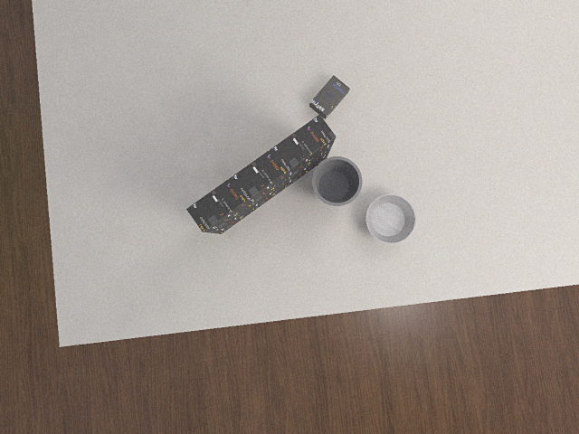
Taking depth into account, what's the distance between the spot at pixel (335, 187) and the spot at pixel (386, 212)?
9.4 cm.
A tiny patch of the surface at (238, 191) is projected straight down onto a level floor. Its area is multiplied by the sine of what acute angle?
90°.
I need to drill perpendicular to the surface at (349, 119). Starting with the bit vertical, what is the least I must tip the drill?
0°.
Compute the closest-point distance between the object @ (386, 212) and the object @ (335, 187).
3.1 cm.
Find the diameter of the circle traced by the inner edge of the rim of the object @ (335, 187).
6.7 cm.
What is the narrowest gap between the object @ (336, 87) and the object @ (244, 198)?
4.2 cm.
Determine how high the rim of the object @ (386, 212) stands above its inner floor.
1.8 cm.
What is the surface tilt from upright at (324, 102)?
90°.
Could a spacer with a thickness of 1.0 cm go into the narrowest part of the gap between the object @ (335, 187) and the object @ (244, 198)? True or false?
False.
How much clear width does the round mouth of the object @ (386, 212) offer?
7.7 cm.
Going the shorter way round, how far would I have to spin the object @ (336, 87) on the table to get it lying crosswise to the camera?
50°.
